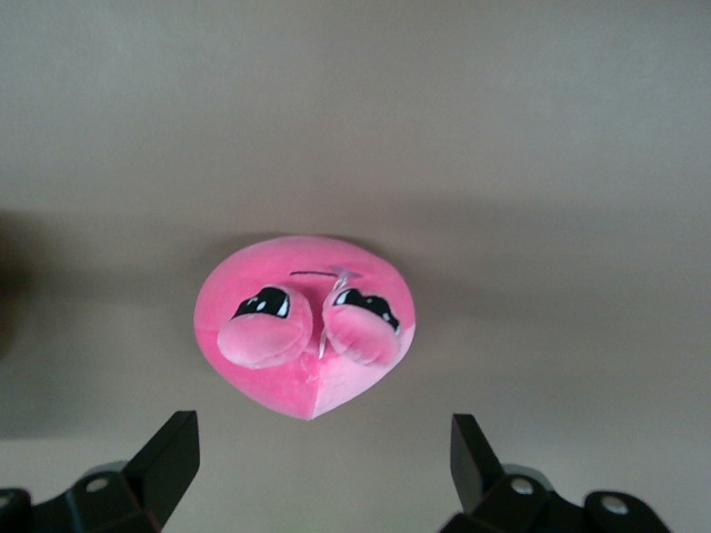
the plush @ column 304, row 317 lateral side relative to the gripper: Left
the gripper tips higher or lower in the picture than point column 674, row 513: Higher
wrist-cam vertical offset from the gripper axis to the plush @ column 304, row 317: 2 cm up
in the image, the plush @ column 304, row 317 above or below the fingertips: Above
